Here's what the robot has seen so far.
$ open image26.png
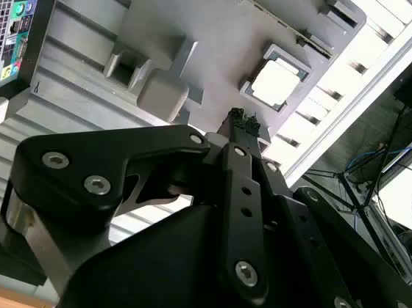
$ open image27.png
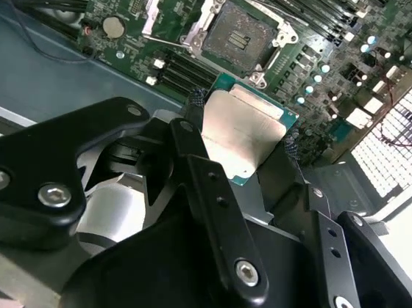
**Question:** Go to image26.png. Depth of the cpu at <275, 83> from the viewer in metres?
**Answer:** 0.32 m.

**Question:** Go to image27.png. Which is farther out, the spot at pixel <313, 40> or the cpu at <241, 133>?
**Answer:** The spot at pixel <313, 40>.

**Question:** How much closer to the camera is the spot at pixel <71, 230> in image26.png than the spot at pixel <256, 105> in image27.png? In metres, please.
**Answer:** 0.06 m.

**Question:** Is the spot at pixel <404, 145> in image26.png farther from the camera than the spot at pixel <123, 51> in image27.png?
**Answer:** Yep.

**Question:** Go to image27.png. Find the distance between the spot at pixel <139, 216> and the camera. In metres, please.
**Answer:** 0.39 m.

